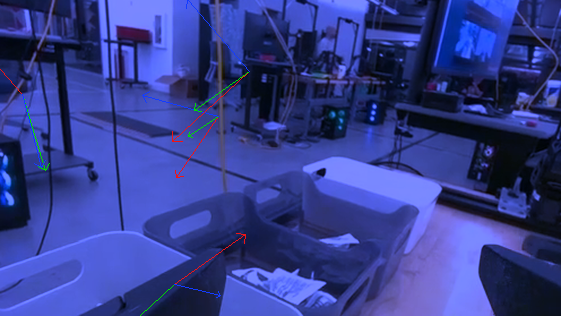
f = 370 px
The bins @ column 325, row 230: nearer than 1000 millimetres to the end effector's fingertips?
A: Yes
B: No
A

